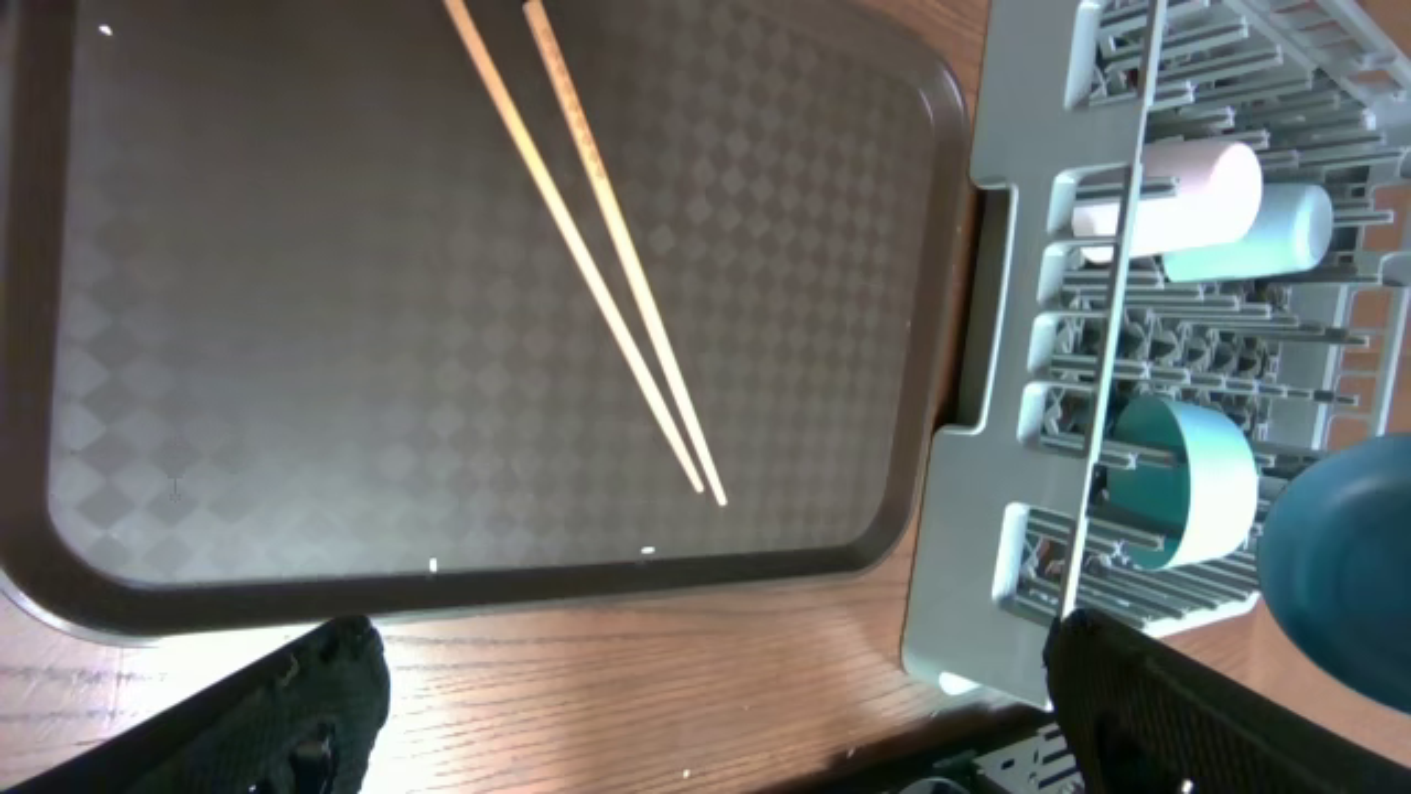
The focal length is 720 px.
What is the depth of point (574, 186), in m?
0.306
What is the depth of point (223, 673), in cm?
26.0
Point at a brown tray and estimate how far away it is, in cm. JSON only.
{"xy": [325, 406], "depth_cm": 26.6}
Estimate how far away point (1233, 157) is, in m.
0.397
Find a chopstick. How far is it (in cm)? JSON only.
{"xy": [673, 384], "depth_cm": 34.6}
